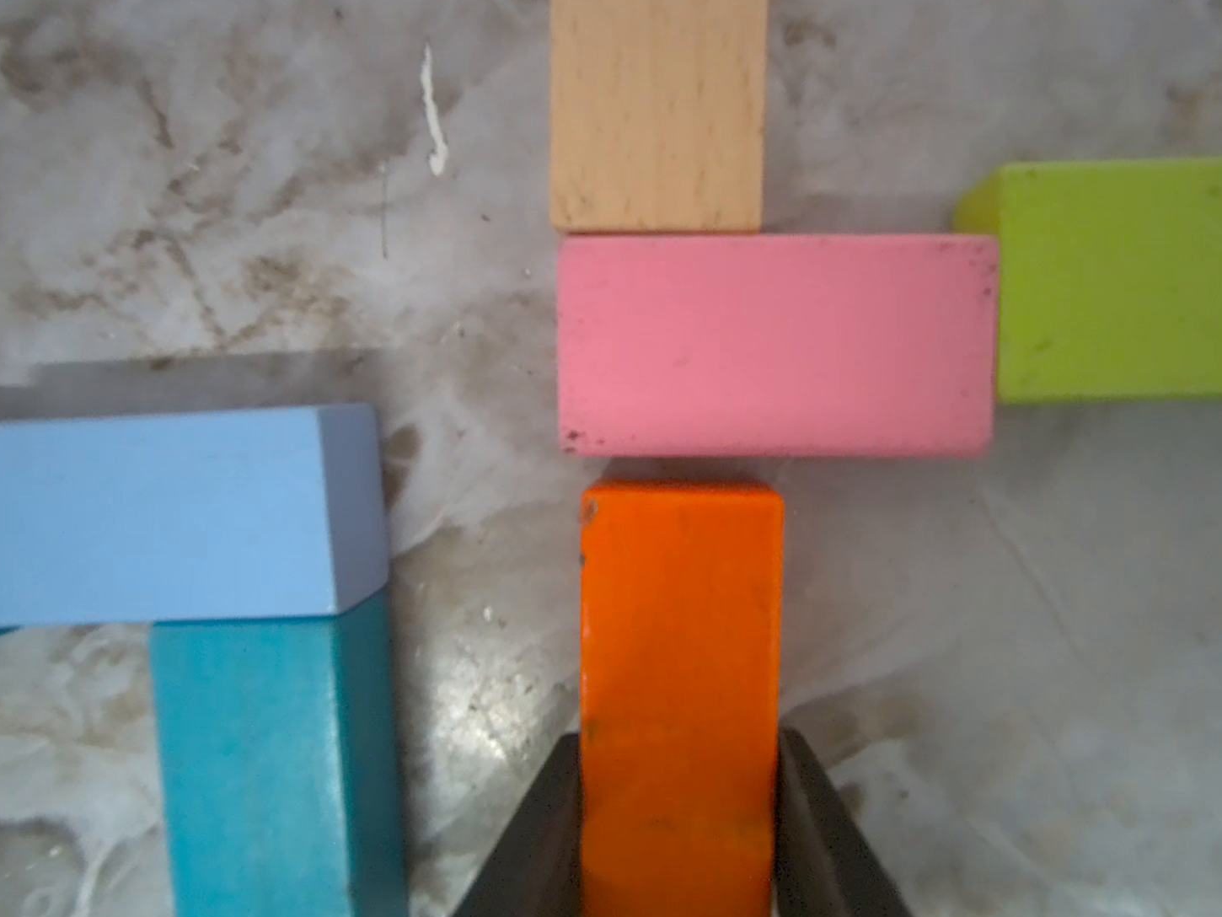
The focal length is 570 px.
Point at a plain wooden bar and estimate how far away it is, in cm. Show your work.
Pixel: (661, 87)
Edges: (550, 85), (765, 85)
Size in pixels = 765 − 550 = 215 px
Real size ≈ 2.9 cm
Depth = focal length × real size / size in pixels = 570 × 2.9 / 215 = 7.7 cm
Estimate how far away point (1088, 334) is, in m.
0.077
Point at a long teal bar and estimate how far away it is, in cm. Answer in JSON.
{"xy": [277, 778], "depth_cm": 8.4}
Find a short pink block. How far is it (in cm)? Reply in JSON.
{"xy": [779, 344], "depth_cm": 7.8}
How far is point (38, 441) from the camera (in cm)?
8.1
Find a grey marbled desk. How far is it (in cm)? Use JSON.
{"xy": [1112, 681], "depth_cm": 9.5}
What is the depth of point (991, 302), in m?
0.077
